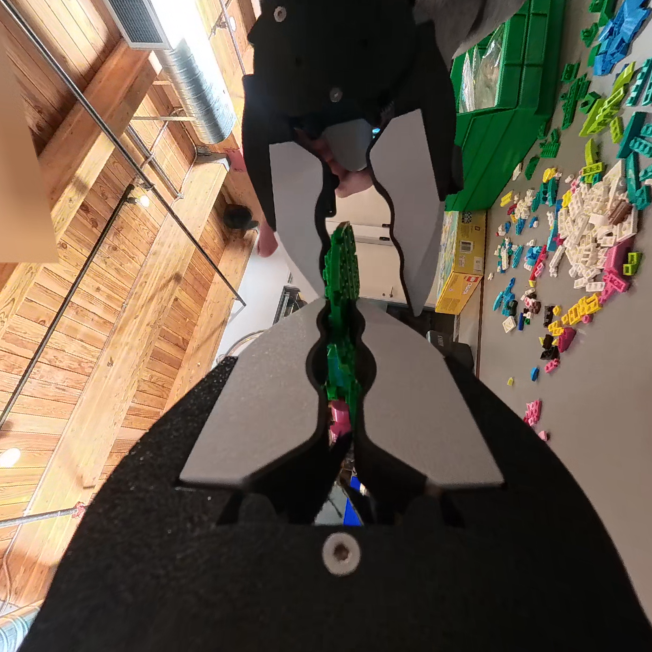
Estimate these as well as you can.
What depth would a depth sensor at the camera report for the spot at (167, 61) in m?
2.46 m
Guess how far the spot at (141, 135) is from the lens. Use m.
3.19 m
farther from camera: the spot at (291, 192) than the spot at (121, 94)? Reply YES or NO.
NO
The spot at (97, 141) vs the spot at (75, 386): is the first one farther from the camera? Reply YES or NO.
NO
Report the depth value at the spot at (287, 376). Use m.
0.09 m
